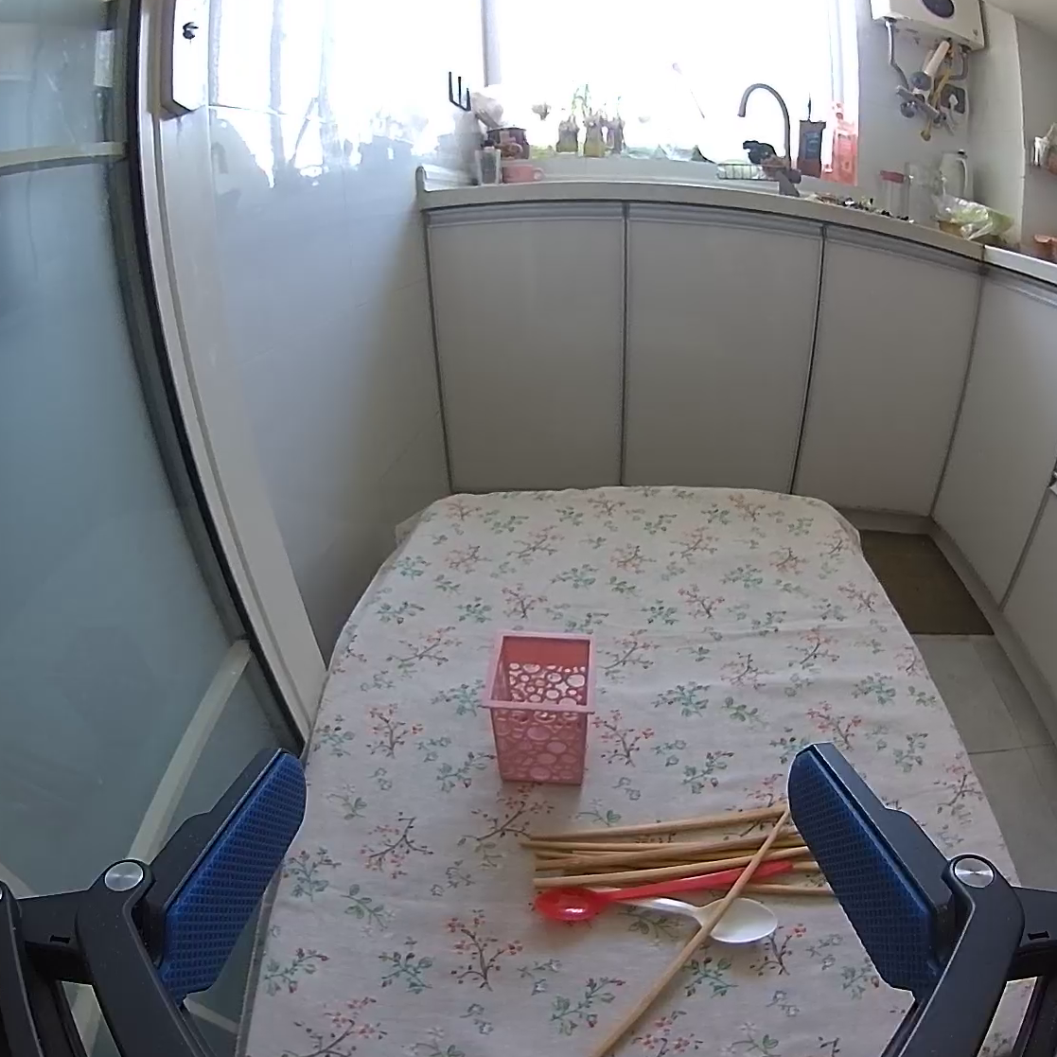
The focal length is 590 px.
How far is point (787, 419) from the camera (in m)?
1.180
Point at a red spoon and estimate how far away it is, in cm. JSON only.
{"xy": [558, 902], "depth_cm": 36.2}
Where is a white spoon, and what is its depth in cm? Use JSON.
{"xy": [748, 919], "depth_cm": 34.4}
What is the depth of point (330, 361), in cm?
74.3
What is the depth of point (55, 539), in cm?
22.4
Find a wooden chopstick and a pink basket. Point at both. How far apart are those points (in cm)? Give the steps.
Wooden chopstick: at (611, 1038), depth ≈ 28.4 cm
Pink basket: at (537, 671), depth ≈ 47.1 cm
Difference in the image plane ≈ 22.0 cm
Depth difference = 47.1 - 28.4 = 18.7 cm
Distance = sqrt(difference in the image plane^2 + depth difference^2) = sqrt(22.0^2 + 18.7^2) = 28.9 cm
